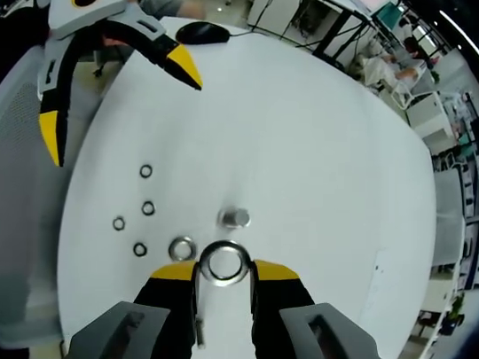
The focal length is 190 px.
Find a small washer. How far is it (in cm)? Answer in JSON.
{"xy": [184, 239], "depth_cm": 22.3}
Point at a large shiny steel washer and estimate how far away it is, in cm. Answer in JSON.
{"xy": [221, 245], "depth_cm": 12.5}
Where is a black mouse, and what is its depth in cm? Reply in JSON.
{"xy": [197, 33], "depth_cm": 27.6}
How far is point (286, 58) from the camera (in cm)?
32.8
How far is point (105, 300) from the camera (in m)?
0.186
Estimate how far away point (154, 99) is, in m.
0.258
